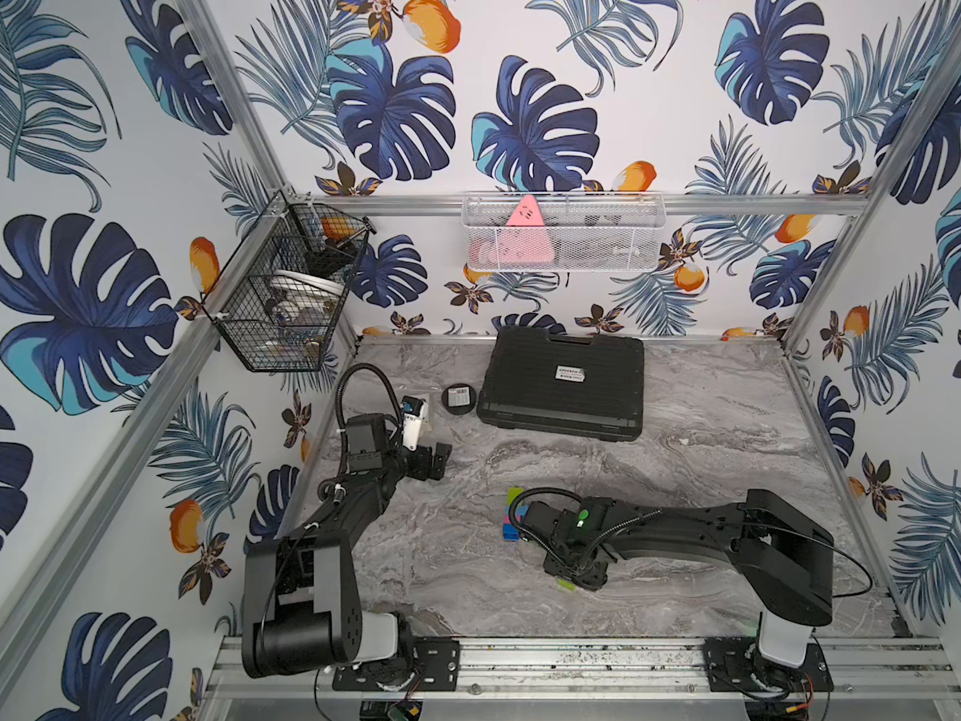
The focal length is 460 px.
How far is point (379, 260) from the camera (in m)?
1.089
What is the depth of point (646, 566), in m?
0.869
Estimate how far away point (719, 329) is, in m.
1.278
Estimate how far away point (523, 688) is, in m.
0.751
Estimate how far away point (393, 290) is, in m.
1.171
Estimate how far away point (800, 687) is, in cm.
73.7
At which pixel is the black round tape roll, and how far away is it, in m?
(458, 399), 1.089 m
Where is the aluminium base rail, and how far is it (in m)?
(490, 670), 0.769 m
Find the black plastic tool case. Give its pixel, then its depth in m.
(535, 379), 1.064 m
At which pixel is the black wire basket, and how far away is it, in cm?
(282, 308), 84.4 cm
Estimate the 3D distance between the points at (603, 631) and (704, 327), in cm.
82.1
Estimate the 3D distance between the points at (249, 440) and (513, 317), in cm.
66.4
